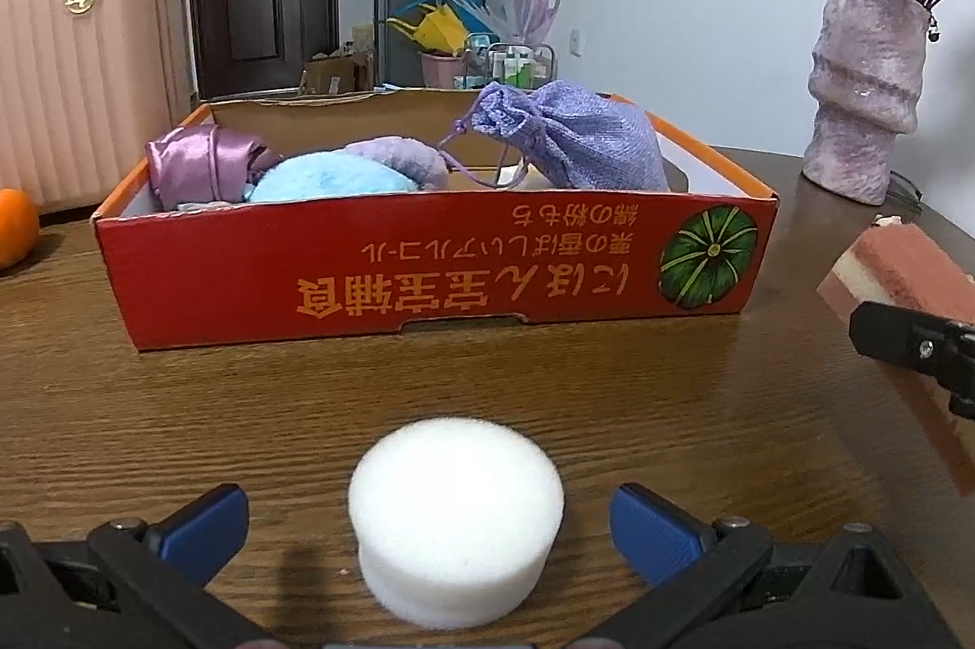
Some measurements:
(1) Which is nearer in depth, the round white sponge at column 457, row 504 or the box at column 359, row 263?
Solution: The round white sponge.
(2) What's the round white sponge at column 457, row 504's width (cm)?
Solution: 5.5cm.
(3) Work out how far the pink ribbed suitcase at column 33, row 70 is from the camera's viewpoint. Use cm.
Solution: 30.5cm.
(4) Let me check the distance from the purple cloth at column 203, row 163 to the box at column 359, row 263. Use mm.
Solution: 104mm.
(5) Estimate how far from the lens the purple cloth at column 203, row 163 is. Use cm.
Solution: 25.9cm.
